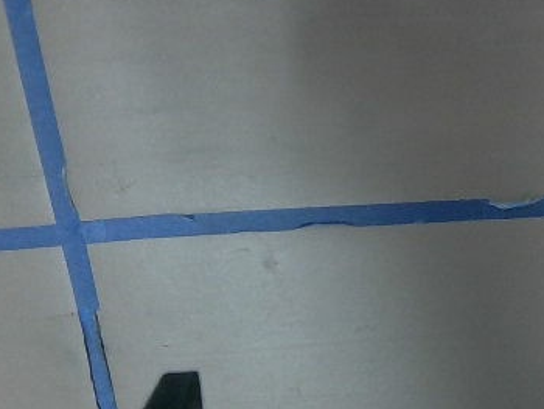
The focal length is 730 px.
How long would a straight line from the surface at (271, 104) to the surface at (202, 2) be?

About 4.5 centimetres.

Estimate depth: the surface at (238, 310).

That's 32.2 centimetres.

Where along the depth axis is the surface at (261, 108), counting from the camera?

Close to 28.8 centimetres.

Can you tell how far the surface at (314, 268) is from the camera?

About 31.1 centimetres.

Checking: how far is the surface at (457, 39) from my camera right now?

Maybe 27.0 centimetres.

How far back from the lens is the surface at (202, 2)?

I'd estimate 27.5 centimetres.

